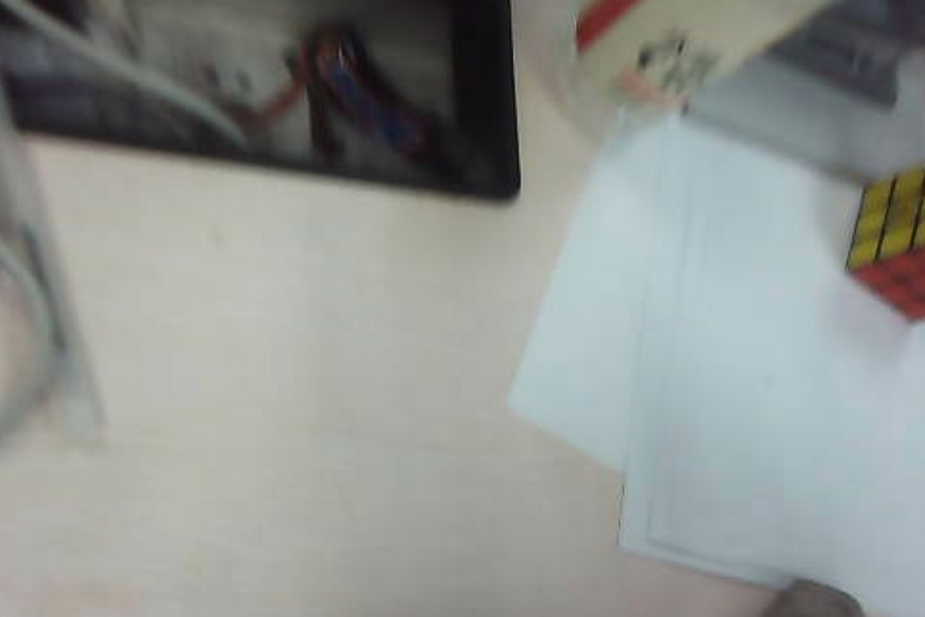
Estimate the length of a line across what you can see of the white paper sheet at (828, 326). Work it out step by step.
Physical size ≈ 22.1 cm
Edges: (798, 575), (846, 185)
Apparent size = sqrt((846 - 798)^2 + (575 - 185)^2) = 393 px
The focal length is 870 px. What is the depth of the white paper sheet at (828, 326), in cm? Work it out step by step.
Distance from the camera = focal length * physical size / apparent size = 870 * 22.1 / 393 = 48.9 cm
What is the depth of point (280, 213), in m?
0.350
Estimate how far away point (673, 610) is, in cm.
39.4
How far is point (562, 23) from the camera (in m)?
0.429
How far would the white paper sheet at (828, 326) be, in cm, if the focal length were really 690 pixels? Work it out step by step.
Distance from the camera = focal length * physical size / apparent size = 690 * 22.1 / 393 = 38.8 cm
